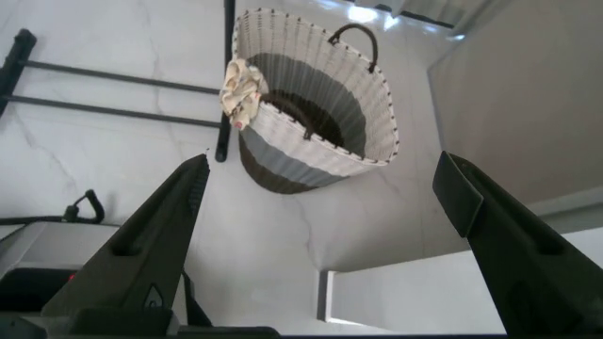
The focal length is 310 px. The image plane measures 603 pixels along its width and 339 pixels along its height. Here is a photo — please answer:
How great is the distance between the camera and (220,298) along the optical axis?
3.065 feet

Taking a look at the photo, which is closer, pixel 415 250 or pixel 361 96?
pixel 361 96

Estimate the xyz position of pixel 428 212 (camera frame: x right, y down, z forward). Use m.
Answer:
(0.522, 0.165, 1.208)

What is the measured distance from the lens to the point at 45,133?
0.976 metres

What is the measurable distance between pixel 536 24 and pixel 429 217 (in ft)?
2.531

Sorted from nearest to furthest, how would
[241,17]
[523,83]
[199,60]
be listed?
1. [241,17]
2. [523,83]
3. [199,60]

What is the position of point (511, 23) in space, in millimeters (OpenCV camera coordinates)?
(805, -557, 1122)

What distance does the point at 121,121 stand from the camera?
3.447 feet

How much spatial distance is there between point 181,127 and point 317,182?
1.798ft

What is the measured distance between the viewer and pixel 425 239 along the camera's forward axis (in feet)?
3.819

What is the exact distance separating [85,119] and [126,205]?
1.122 ft

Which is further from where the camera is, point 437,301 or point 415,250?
point 415,250

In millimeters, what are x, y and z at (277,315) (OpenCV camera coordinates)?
(-62, 457, 958)

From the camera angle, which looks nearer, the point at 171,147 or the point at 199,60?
the point at 171,147

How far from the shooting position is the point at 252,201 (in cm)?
106.2

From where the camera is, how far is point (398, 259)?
1.111 metres

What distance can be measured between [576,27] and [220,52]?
1214mm

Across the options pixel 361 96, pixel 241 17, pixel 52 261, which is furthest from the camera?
pixel 361 96

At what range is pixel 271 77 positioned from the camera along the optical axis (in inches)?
39.39

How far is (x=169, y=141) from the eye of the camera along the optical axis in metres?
1.066

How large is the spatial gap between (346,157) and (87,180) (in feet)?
2.700

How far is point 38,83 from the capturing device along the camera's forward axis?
40.50 inches

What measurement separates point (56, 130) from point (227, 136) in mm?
550
